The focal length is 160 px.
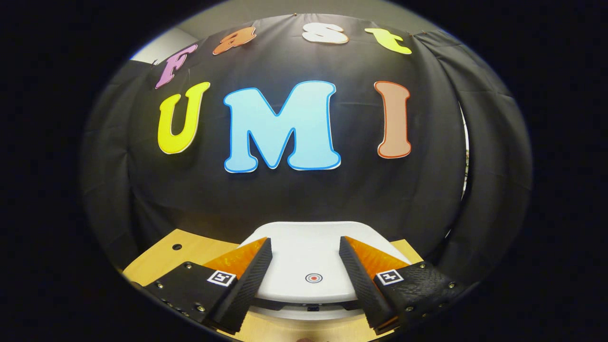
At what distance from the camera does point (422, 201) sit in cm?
46.5

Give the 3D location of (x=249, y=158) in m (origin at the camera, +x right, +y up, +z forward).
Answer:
(-0.162, 0.057, 0.414)

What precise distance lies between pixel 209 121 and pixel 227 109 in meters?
0.078

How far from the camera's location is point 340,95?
0.372 m

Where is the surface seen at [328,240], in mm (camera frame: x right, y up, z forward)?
(34, -107, 201)

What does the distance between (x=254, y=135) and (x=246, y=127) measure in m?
0.039

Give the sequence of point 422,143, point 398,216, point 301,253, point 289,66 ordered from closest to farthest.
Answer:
point 301,253 < point 289,66 < point 422,143 < point 398,216

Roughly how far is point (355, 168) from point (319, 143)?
13.8 cm

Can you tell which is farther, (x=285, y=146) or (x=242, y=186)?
(x=242, y=186)

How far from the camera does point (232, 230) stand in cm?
50.4

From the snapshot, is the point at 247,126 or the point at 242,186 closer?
the point at 247,126

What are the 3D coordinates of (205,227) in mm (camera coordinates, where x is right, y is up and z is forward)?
(-436, -257, 514)

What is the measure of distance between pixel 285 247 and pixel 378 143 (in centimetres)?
40.9

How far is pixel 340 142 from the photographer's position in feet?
1.321

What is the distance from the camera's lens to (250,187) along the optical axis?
44.6 cm

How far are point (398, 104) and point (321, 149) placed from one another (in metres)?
0.324

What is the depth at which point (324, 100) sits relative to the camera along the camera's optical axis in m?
0.367

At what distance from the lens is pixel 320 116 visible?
37.7cm

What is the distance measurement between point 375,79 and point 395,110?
13.6 centimetres

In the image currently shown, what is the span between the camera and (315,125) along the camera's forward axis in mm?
383

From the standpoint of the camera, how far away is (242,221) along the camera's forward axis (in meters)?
0.485

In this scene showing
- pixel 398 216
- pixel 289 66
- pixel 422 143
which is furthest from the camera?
pixel 398 216

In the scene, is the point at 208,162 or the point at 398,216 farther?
the point at 398,216
